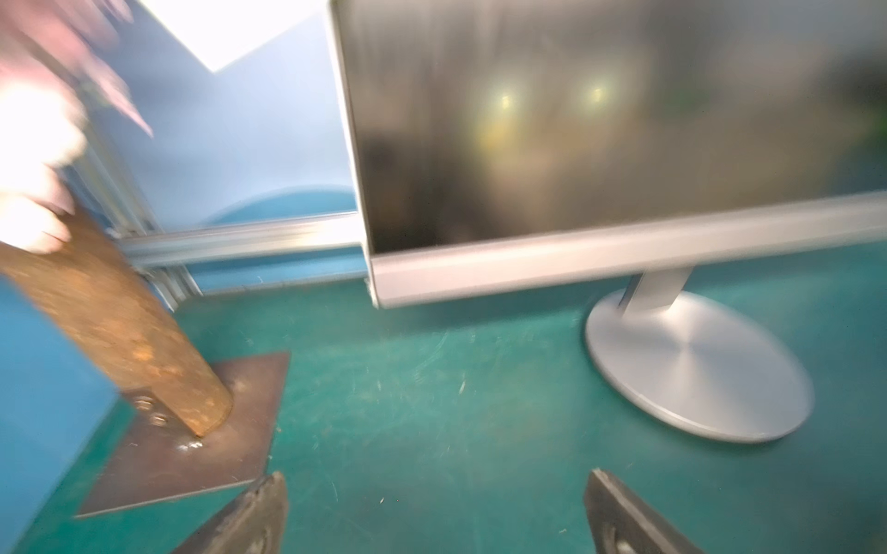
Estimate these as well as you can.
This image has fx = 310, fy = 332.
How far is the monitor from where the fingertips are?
11.7 cm
